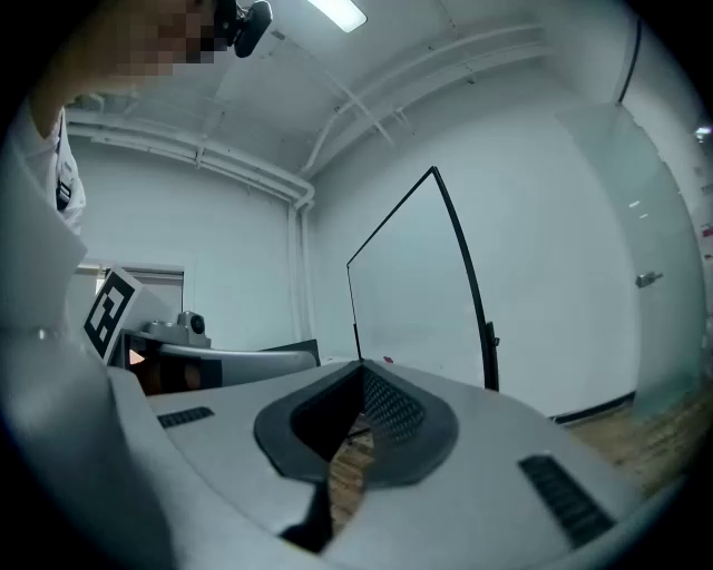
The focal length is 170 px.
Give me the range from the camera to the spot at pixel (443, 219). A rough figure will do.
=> 0.5 metres
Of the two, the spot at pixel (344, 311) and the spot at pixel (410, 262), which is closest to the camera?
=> the spot at pixel (410, 262)
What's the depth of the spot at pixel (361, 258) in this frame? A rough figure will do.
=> 1.3 metres
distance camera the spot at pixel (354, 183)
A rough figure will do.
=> 1.9 metres
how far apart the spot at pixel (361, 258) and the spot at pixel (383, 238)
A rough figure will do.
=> 0.4 metres
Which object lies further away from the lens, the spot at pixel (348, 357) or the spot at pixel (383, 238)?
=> the spot at pixel (348, 357)
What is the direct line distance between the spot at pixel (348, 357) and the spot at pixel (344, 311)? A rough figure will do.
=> 0.5 metres
